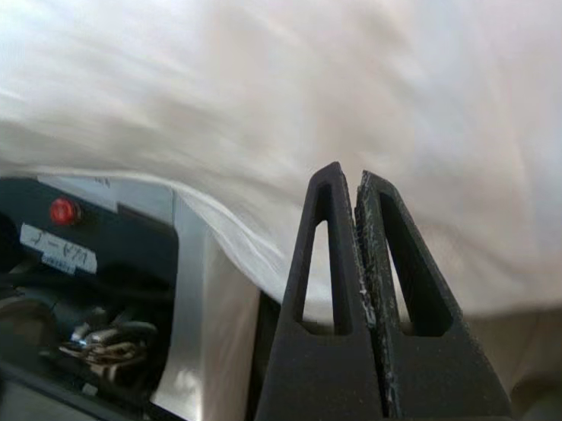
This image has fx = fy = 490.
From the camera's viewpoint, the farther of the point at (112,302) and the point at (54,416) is the point at (112,302).
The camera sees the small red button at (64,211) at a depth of 0.57 m.
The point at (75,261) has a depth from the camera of 0.56 m.
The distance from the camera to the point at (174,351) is 0.54 m.
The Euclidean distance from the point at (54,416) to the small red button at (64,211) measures 0.36 m.
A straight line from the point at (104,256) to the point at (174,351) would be 0.13 m long.
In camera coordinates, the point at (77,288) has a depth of 0.57 m.
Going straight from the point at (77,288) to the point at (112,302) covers 0.04 m.
